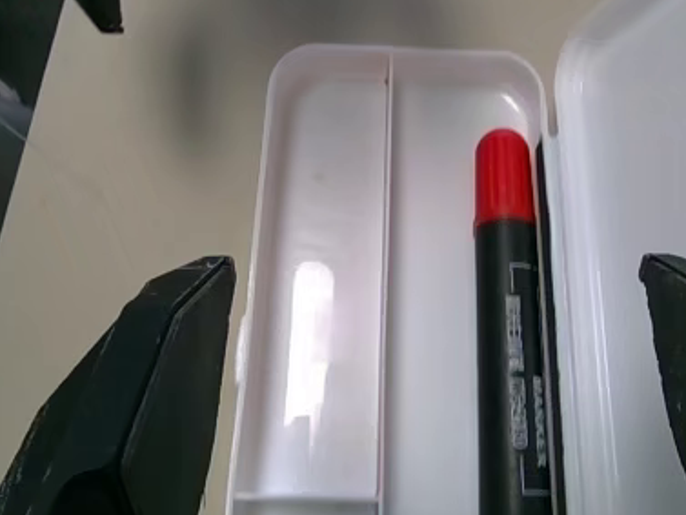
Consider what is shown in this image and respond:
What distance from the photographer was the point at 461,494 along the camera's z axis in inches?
7.27

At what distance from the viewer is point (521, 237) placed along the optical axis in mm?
196

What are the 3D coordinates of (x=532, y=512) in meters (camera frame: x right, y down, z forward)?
(0.045, 0.061, 0.170)

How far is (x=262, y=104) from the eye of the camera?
0.232 m

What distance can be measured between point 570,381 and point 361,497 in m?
0.061

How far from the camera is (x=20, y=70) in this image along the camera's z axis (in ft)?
3.771

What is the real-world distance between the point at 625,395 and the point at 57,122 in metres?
0.187

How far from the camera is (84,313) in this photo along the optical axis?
209 mm

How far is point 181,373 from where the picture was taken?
9.8 cm

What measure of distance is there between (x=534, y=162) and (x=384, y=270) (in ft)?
0.190

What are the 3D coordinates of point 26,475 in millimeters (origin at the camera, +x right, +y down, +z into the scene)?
(-33, 23, 76)

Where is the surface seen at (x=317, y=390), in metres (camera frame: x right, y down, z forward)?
(-0.007, 0.036, 0.196)

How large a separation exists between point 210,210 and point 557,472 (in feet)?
0.405

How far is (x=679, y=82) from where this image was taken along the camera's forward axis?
0.176 m

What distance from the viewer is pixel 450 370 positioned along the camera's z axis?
0.197 metres

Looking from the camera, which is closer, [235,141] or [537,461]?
[537,461]

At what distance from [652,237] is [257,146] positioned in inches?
4.74

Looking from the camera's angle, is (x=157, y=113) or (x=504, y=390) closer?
(x=504, y=390)

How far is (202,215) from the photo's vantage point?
219mm

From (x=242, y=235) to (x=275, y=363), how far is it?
4.1 centimetres

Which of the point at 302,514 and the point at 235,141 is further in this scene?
the point at 235,141
